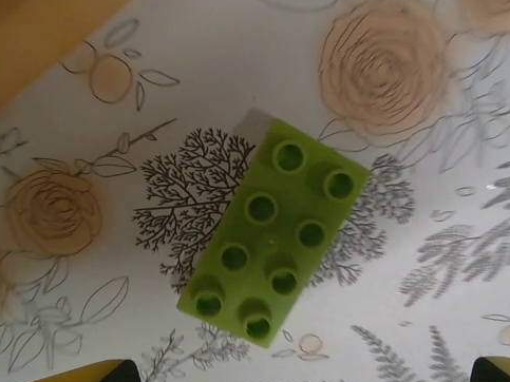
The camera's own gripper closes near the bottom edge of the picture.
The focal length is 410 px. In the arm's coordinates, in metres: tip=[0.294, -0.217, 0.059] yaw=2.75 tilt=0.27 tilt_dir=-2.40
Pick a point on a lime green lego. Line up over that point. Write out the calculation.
Lime green lego: pixel (299, 190)
Going straight down, the gripper lands at: (291, 317)
Offset right in the image ~ 0.003 m
Offset up in the image ~ 0.039 m
Image right, in the arm's axes = (cos(yaw), sin(yaw)) = (cos(2.75), sin(2.75)) = (-0.924, 0.382)
Image up, in the arm's axes = (-sin(yaw), cos(yaw)) = (-0.382, -0.924)
Move = offset right * image right + offset up * image up = 0.003 * (-0.924, 0.382) + 0.039 * (-0.382, -0.924) = (-0.018, -0.035) m
New position = tip + move = (0.294, -0.217) + (-0.018, -0.035) = (0.276, -0.252) m
Length of the move = sqrt((-0.018)**2 + (-0.035)**2) = 0.039 m
Already lined up (within 0.02 m)? 0.039 >= 0.02, so no
